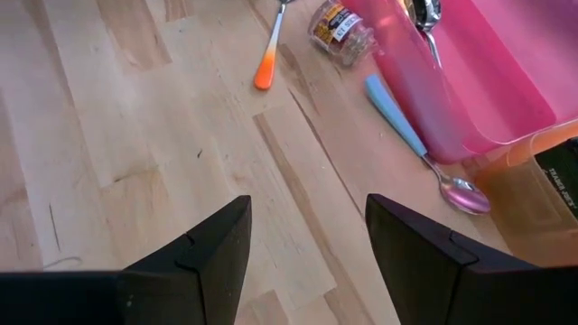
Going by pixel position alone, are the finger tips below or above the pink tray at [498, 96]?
Below.
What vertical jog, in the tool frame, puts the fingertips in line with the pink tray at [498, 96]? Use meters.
0.011 up
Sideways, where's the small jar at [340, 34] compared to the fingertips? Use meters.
0.036 right
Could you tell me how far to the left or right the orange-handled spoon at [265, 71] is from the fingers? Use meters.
0.031 left
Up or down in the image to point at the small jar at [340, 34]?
up
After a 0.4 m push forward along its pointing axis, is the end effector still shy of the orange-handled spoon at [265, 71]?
Nope.
